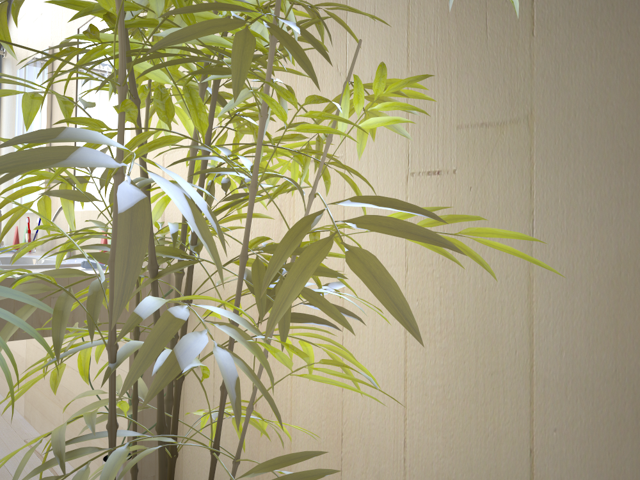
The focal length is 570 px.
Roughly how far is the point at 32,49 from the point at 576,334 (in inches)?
32.1

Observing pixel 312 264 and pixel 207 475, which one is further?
pixel 207 475

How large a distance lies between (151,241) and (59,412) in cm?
197

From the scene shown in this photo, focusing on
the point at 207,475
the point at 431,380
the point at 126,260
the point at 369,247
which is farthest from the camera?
the point at 207,475

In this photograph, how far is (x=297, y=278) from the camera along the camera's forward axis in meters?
0.48

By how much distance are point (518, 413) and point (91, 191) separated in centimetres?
209

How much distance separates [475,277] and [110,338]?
2.09 ft

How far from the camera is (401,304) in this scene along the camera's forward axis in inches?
17.7

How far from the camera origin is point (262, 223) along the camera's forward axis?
58.9 inches

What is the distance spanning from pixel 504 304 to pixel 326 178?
37 centimetres

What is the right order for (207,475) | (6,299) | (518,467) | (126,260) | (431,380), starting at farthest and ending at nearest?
(207,475) > (6,299) > (431,380) > (518,467) > (126,260)

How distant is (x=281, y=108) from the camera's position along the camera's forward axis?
0.58 m

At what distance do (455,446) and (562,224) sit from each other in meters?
0.45

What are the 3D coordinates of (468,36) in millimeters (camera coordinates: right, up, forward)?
(270, 368, 1007)

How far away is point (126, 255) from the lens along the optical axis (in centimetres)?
34

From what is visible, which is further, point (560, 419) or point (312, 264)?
point (560, 419)

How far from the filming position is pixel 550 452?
91 centimetres

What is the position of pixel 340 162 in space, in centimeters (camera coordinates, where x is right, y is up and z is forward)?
(3, 11, 77)

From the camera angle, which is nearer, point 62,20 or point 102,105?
point 102,105

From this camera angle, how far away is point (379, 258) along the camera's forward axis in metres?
1.18

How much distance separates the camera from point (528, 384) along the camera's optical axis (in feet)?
3.07

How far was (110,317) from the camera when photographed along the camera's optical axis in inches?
23.8

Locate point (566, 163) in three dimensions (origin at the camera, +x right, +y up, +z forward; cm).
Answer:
(38, 12, 88)
